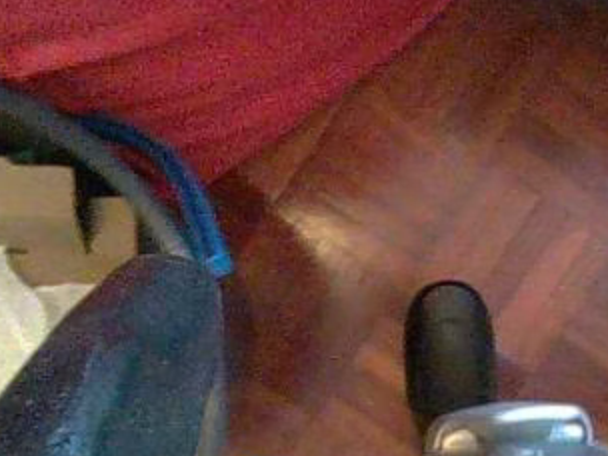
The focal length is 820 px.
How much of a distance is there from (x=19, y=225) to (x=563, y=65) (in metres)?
0.419

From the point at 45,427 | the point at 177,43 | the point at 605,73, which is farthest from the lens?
the point at 605,73

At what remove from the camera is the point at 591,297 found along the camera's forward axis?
62.3 centimetres

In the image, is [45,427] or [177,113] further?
[177,113]

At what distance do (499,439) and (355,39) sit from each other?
32.4 cm

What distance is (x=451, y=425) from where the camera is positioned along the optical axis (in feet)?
1.026

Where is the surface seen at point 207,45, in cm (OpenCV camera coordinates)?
(-4.9, -9.4, 43.4)

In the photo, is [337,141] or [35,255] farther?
[337,141]

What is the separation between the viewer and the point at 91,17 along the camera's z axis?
371 mm

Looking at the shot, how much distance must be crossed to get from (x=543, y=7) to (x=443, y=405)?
12.99 inches

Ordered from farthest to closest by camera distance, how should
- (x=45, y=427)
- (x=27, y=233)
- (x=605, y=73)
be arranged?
(x=605, y=73), (x=27, y=233), (x=45, y=427)

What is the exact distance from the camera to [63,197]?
48.0 centimetres

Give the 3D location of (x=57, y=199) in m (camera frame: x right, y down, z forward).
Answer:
(-0.137, -0.016, 0.481)

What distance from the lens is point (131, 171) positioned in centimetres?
45.2

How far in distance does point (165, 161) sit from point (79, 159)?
0.144 ft

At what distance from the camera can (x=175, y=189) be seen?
466 millimetres

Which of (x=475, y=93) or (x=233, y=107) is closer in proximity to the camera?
(x=233, y=107)

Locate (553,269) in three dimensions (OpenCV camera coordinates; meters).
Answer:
(0.198, 0.033, 0.630)

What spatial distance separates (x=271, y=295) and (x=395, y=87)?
0.642 ft

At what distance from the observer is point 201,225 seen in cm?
45.0

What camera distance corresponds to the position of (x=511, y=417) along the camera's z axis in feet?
1.010

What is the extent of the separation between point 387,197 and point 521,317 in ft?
0.474

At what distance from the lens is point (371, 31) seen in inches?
21.62
